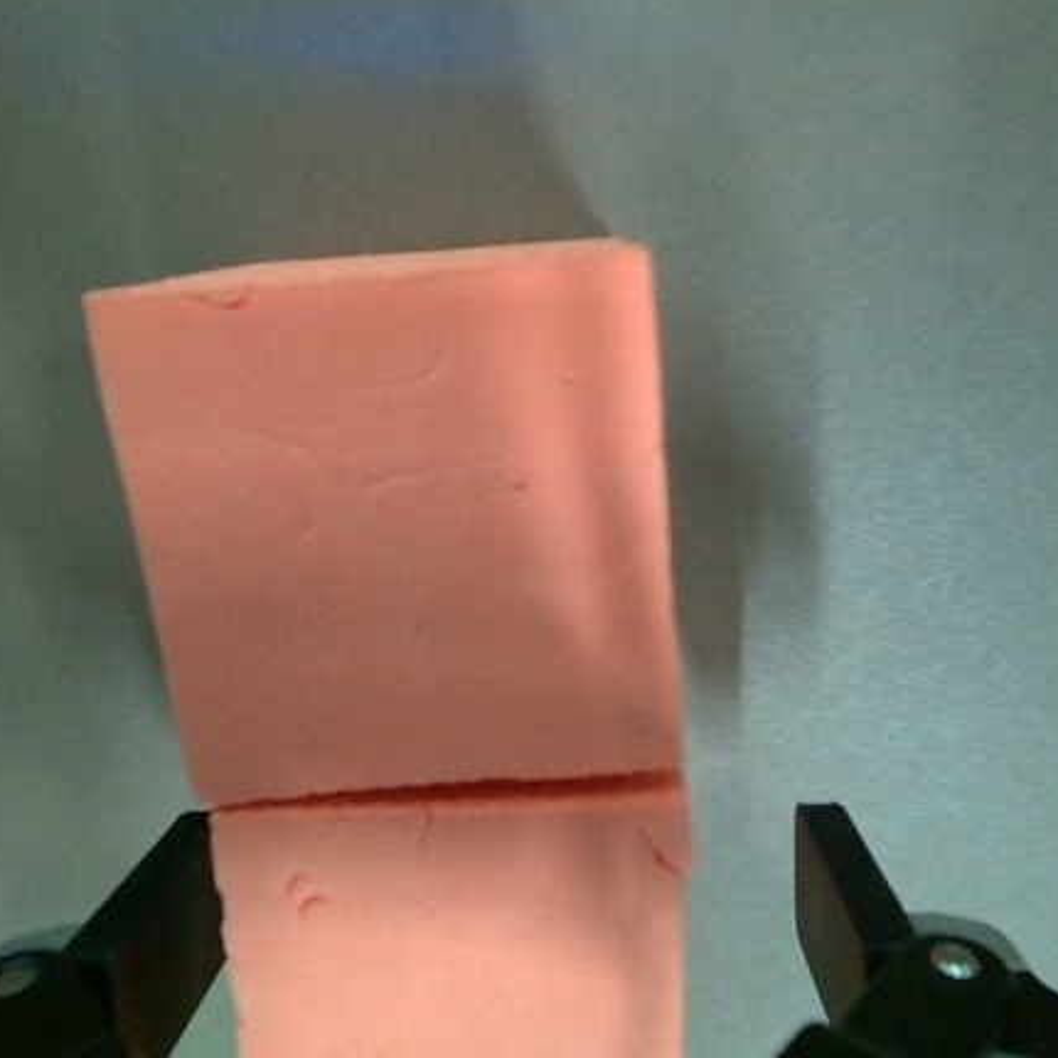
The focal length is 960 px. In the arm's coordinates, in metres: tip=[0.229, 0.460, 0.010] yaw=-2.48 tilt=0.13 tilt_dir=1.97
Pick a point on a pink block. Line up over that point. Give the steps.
Pink block: at (483, 923)
Going straight down, the gripper lands at: (517, 818)
Error right in the picture ≈ -0.001 m
Error up in the picture ≈ 0.013 m (measured parallel to the ground, though from here the point appears below the landing spot)
Picture right, in the arm's axes = (cos(yaw), sin(yaw)) = (cos(-2.48), sin(-2.48)) = (-0.789, -0.614)
Picture up, in the arm's axes = (-sin(yaw), cos(yaw)) = (0.614, -0.789)
Move = error right × picture right + error up × picture up = -0.001 × (-0.789, -0.614) + 0.013 × (0.614, -0.789) = (0.009, -0.010) m
Goal = tip + move = (0.229, 0.460) + (0.009, -0.010) = (0.238, 0.450) m
Length of the move = √(0.009² + (-0.010)²) = 0.013 m
Already lined up (within 0.02 m)? 0.013 < 0.02, so yes
